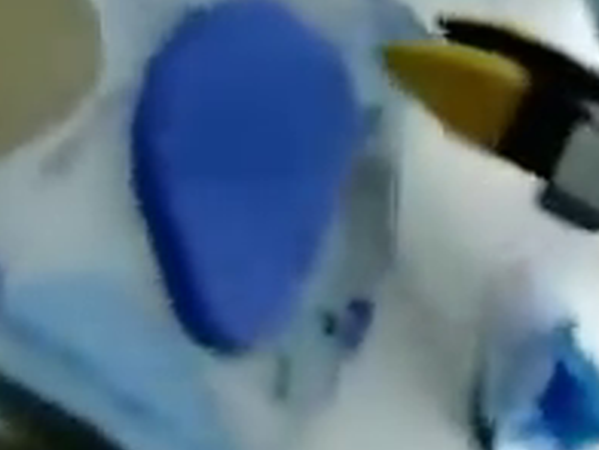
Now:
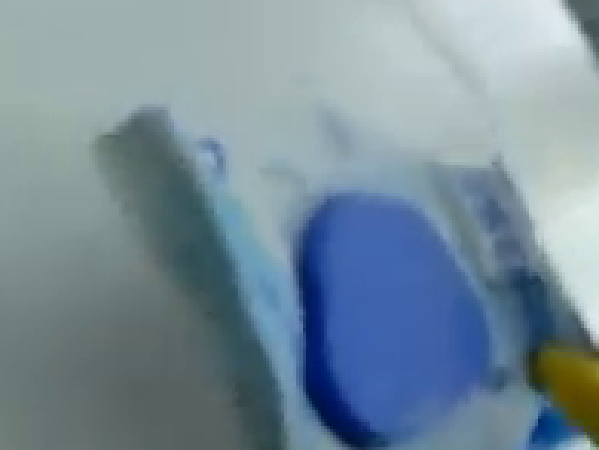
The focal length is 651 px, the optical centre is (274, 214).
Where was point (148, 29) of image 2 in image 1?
out of view
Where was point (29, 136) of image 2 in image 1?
out of view
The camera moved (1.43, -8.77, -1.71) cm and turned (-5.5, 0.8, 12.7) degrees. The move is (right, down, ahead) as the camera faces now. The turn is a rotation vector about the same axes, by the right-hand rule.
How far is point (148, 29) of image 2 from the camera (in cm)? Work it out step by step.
In image 1: out of view, so can't triangulate
Depth ≈ 24.4 cm
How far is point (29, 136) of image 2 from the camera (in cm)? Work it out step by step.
In image 1: out of view, so can't triangulate
Depth ≈ 18.9 cm
